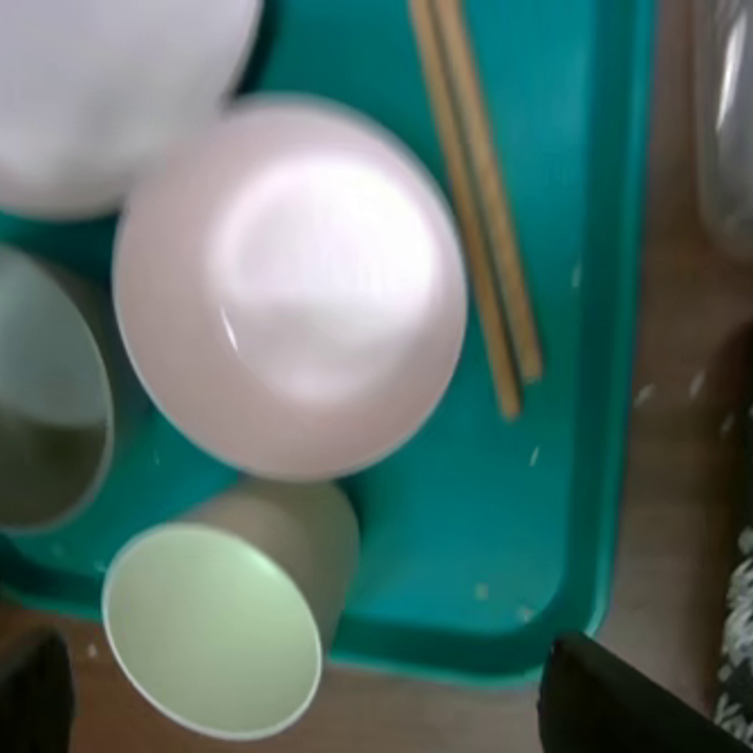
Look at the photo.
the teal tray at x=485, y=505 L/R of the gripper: right
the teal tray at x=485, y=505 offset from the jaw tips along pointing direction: 6 in
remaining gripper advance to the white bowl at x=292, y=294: 8 in
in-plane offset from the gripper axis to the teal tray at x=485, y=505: right: 3 in / down: 3 in
